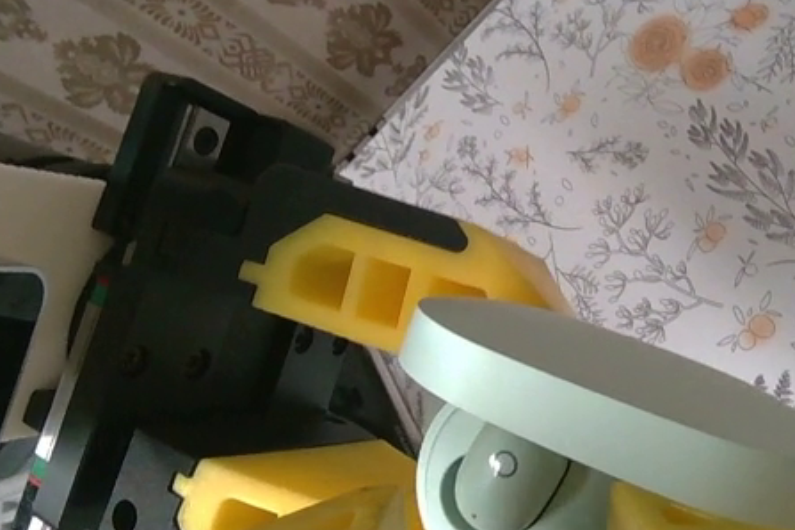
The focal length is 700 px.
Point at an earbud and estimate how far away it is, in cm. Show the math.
Pixel: (511, 477)
Endpoints: (460, 464), (545, 506)
Size in the image = sqrt((545 - 460)**2 + (506 - 464)**2) = 95 px
True size ~ 1.4 cm
Depth = focal length * true size / size in the image = 700 * 1.4 / 95 = 10.3 cm
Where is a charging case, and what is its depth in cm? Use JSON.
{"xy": [641, 415], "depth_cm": 7.7}
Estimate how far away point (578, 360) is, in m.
0.090
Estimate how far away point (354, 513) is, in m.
0.081
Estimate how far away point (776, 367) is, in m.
0.331
